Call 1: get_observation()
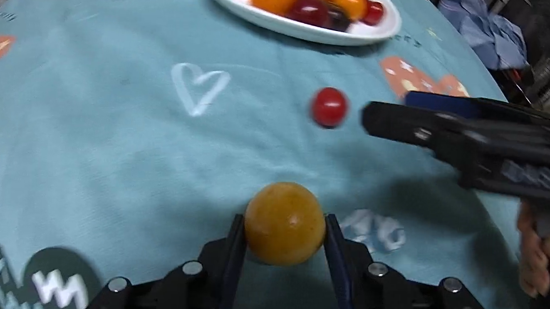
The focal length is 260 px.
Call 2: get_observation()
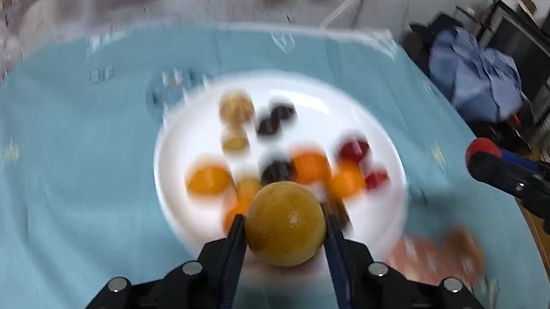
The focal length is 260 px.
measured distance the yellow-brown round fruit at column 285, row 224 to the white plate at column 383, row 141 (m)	0.225
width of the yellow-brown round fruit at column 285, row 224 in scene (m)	0.034
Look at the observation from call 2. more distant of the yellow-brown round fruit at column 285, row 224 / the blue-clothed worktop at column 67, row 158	blue-clothed worktop
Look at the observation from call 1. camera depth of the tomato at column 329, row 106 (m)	0.181
